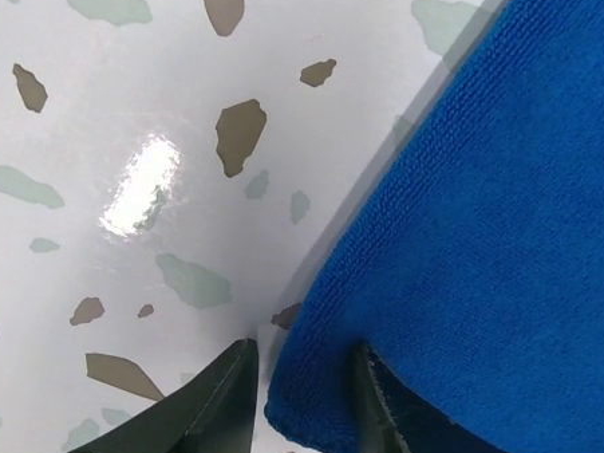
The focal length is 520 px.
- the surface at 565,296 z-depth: 14.1 centimeters
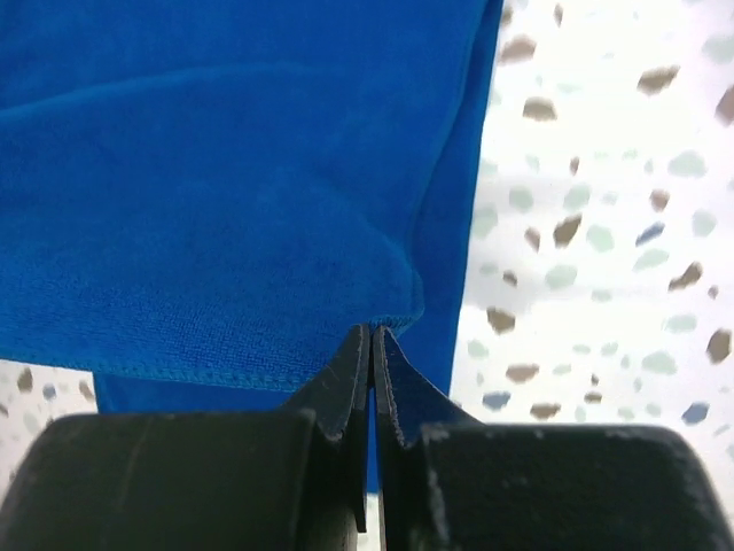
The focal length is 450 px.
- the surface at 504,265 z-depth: 28.5 centimeters
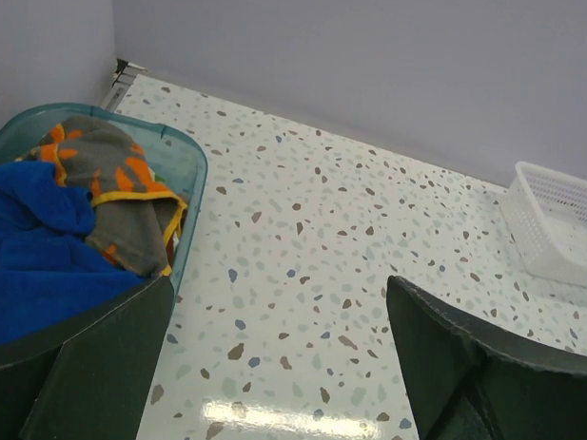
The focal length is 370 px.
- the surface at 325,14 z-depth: 66.5 centimeters
